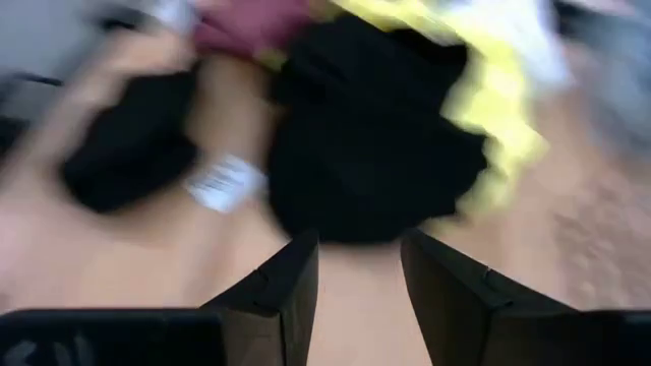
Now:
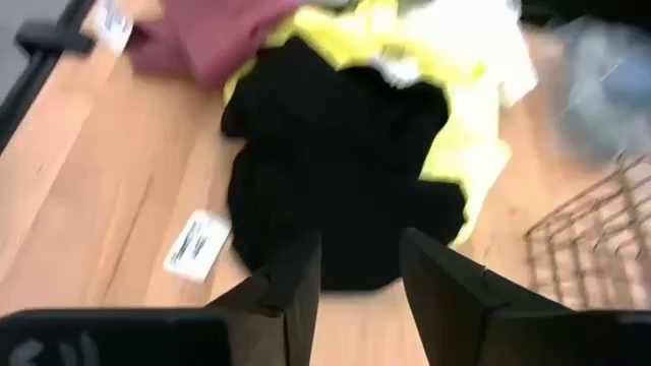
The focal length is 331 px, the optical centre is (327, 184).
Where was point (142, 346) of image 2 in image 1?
on the gripper
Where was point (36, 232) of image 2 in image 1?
hidden
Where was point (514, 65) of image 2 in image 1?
[546, 57]
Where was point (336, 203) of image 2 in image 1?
[369, 144]
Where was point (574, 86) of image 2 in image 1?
[610, 85]
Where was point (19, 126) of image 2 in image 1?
[90, 84]
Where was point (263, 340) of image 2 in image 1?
on the gripper
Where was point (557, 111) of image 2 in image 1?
[594, 111]
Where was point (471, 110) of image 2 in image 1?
[503, 85]
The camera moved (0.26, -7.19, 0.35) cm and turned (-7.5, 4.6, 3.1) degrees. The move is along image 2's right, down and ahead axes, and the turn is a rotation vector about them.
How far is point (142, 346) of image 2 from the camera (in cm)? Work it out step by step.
In image 1: it moves with the camera, so can't triangulate
Depth by eye ≈ 3.6 cm
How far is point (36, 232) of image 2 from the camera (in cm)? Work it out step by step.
In image 1: hidden, so can't triangulate
Depth by eye ≈ 24.4 cm
